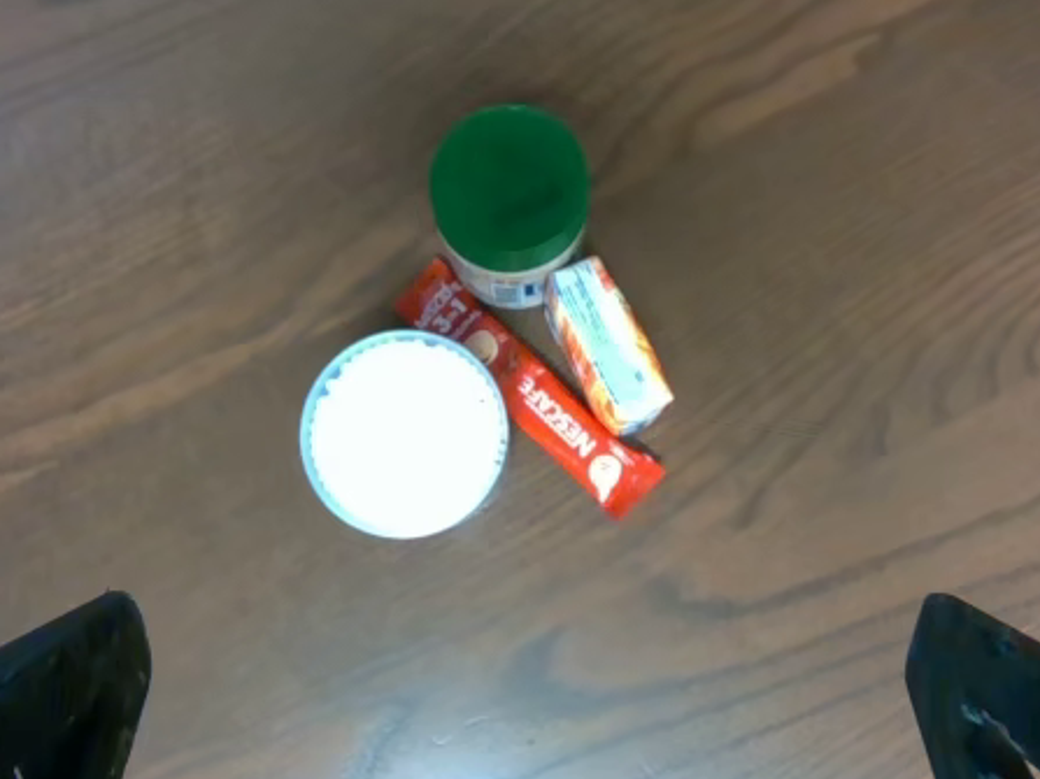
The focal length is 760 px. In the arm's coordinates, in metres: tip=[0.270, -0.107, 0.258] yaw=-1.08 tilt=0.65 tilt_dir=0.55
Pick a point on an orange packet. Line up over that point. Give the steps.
Orange packet: at (615, 470)
Going straight down, the gripper lands at: (545, 588)
Offset right in the picture ≈ 0.032 m
Offset up in the picture ≈ 0.054 m
Picture right, in the arm's axes = (cos(yaw), sin(yaw)) = (cos(-1.08), sin(-1.08)) = (0.471, -0.882)
Picture up, in the arm's axes = (-sin(yaw), cos(yaw)) = (0.882, 0.471)
Move = offset right · picture right + offset up · picture up = 0.032 · (0.471, -0.882) + 0.054 · (0.882, 0.471) = (0.063, -0.003) m
Target = tip + move = (0.270, -0.107) + (0.063, -0.003) = (0.333, -0.110) m
Length of the move = √(0.063² + (-0.003)²) = 0.063 m
Lined up before moving (within 0.02 m)? 0.063 ≥ 0.02, so no
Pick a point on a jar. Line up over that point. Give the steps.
Jar: at (508, 180)
Going straight down, the gripper lands at: (545, 588)
Offset right in the picture ≈ -0.014 m
Offset up in the picture ≈ 0.163 m
Picture right, in the arm's axes = (cos(yaw), sin(yaw)) = (cos(-1.08), sin(-1.08)) = (0.471, -0.882)
Picture up, in the arm's axes = (-sin(yaw), cos(yaw)) = (0.882, 0.471)
Move = offset right · picture right + offset up · picture up = -0.014 · (0.471, -0.882) + 0.163 · (0.882, 0.471) = (0.137, 0.089) m
Target = tip + move = (0.270, -0.107) + (0.137, 0.089) = (0.407, -0.018) m
Length of the move = √(0.137² + 0.089²) = 0.163 m
Lined up before moving (within 0.02 m)? 0.163 ≥ 0.02, so no
